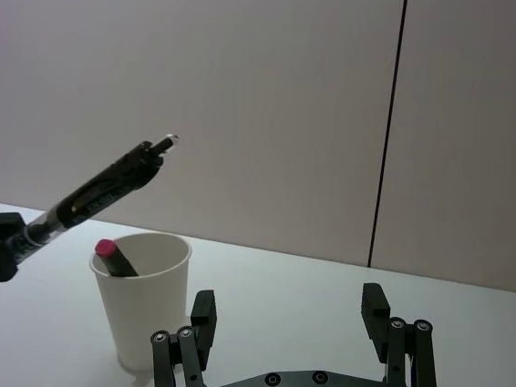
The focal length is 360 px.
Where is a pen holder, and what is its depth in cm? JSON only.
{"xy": [145, 297], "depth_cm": 30.2}
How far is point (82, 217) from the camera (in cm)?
14.8
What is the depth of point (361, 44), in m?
0.440
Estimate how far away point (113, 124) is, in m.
0.577
